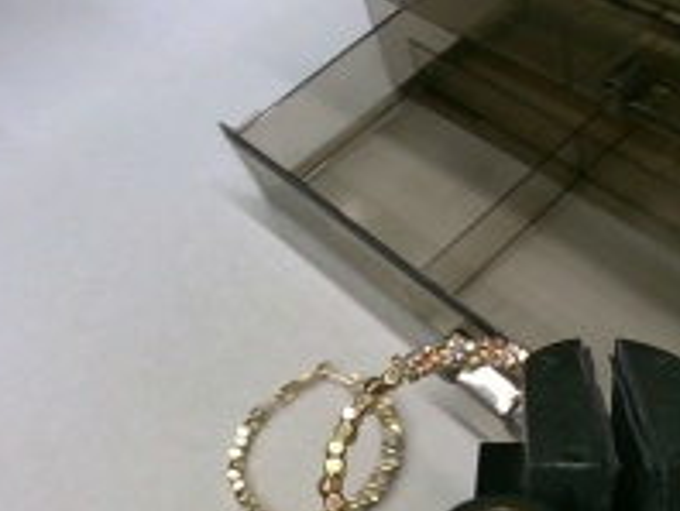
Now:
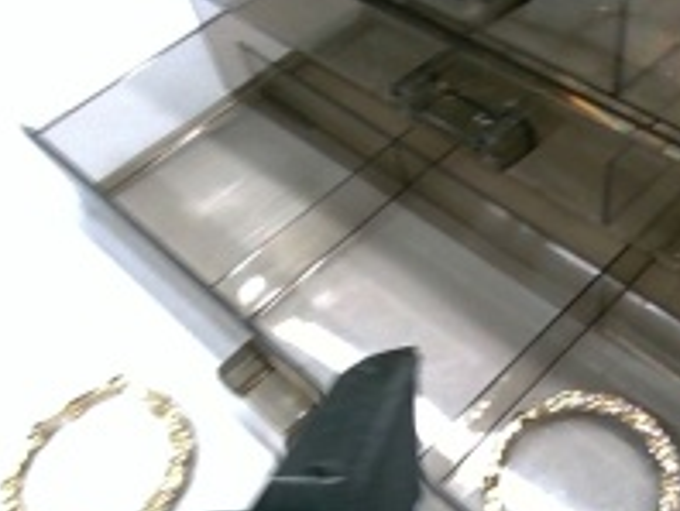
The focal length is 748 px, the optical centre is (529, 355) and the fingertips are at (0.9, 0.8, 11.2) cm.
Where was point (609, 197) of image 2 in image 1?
out of view
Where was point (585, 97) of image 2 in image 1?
out of view
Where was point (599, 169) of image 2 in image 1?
out of view
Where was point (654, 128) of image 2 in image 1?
out of view
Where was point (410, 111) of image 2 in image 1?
[620, 102]
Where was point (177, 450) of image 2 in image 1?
[387, 434]
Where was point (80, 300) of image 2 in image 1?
[276, 291]
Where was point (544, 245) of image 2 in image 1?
out of view
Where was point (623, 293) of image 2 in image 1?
out of view
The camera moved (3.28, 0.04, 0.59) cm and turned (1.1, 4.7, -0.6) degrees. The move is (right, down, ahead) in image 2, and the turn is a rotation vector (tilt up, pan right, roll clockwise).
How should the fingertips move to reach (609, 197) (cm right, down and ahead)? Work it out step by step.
Match in image 1: out of view, so can't triangulate
Estimated depth ≈ 15.2 cm
Right of the camera = (x - centre x) · depth / focal length = (609 - 529) · 15.2 / 748 = 1.6 cm
Down from the camera = (y - centre y) · depth / focal length = (197 - 355) · 15.2 / 748 = -3.2 cm
From the fingertips = (right, down, depth) - fingertips = (1.6, -3.2, 15.2) - (0.9, 0.8, 11.2) = (0.7, -4.0, 4.0) cm
Between the fingers? no
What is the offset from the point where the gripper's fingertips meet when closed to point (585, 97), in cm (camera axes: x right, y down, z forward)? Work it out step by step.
Match in image 1: out of view, so can't triangulate
Estimated depth ≈ 13.8 cm
Right of the camera = (x - centre x) · depth / focal length = (585 - 529) · 13.8 / 748 = 1.0 cm
Down from the camera = (y - centre y) · depth / focal length = (97 - 355) · 13.8 / 748 = -4.8 cm
From the fingertips = (right, down, depth) - fingertips = (1.0, -4.8, 13.8) - (0.9, 0.8, 11.2) = (0.1, -5.6, 2.6) cm
Between the fingers? no
